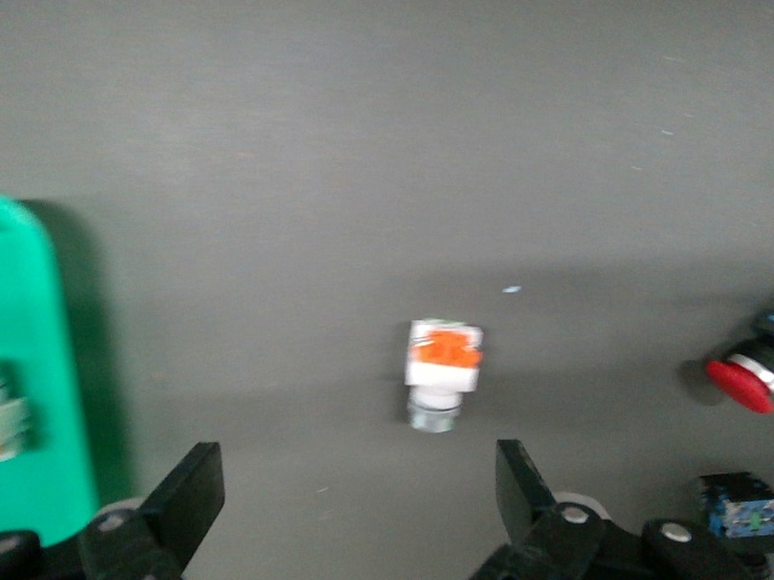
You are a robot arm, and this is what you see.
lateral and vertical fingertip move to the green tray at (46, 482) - Left: 22.5 centimeters, then down: 7.9 centimeters
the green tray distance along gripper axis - 14.6 centimeters
